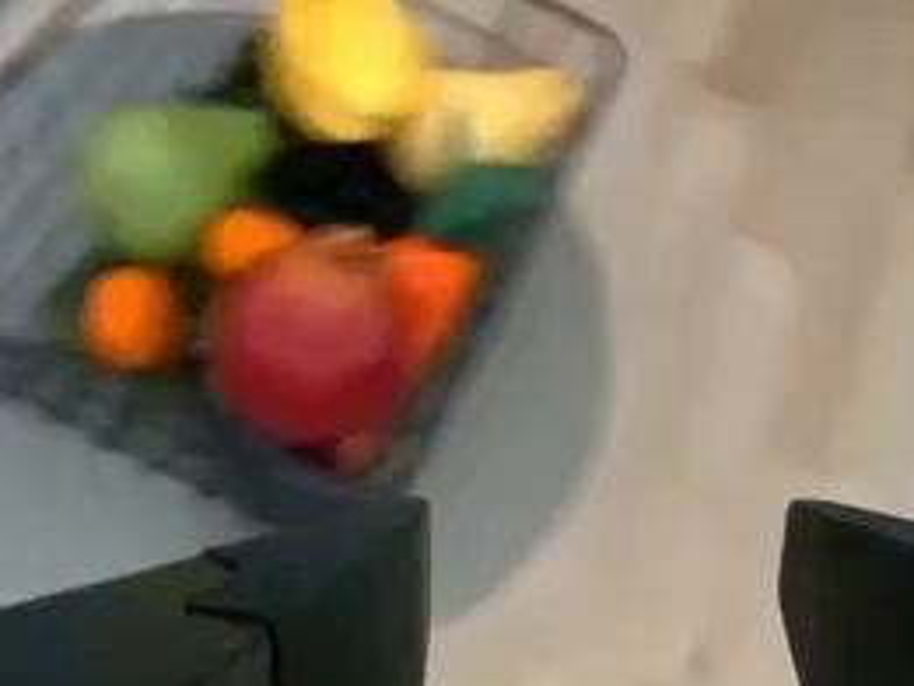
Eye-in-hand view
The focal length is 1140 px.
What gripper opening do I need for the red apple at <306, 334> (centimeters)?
7.7 centimeters
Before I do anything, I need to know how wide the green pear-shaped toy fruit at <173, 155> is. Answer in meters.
0.075 meters
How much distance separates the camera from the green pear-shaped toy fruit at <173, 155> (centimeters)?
50.5 centimeters
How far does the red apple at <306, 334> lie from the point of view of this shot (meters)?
0.447 meters
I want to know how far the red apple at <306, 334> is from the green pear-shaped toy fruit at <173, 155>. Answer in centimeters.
12.2 centimeters
